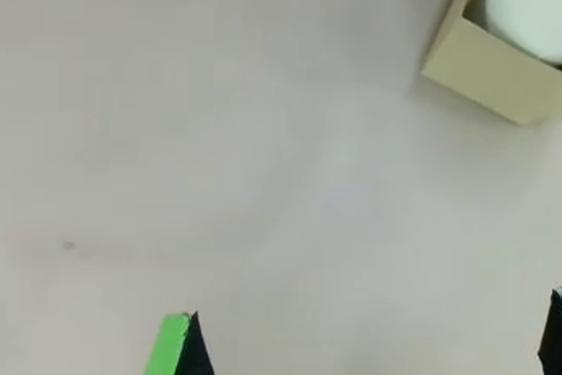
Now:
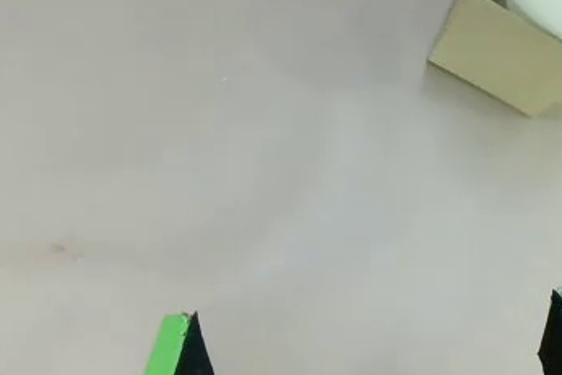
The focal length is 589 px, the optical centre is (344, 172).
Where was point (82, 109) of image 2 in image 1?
[86, 107]
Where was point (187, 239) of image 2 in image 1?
[184, 234]
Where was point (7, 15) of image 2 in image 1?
[14, 13]
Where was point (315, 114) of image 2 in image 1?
[308, 117]
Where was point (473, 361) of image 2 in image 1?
[450, 356]
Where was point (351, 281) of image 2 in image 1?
[337, 278]
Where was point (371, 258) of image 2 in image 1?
[356, 257]
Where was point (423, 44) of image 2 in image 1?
[414, 51]
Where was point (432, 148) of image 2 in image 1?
[419, 153]
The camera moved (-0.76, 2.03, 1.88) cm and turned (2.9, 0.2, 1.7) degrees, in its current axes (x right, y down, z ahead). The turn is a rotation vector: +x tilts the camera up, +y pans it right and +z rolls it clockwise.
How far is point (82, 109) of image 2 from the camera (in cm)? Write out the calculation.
Same point in image 1: (86, 107)
Lens distortion: too large to triangulate
Estimated depth ≈ 34.9 cm
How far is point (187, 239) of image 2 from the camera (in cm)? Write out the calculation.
Same point in image 1: (184, 234)
Lens distortion: small
With the camera's turn undone = (184, 234) rotated by (-2.9, -0.2, -1.7) degrees = (183, 269)
Shift in y = 269 − 239 = 30 px
Pixels from centre = 269 − 172 = 97 px
Depth = (focal length × move down − pixels from centre × move ahead) / shift = (589 × 2.03 − 97 × 1.88) / 30 = (1195.67 − 182.36) / 30 = 1013.31 / 30 = 33.8 cm
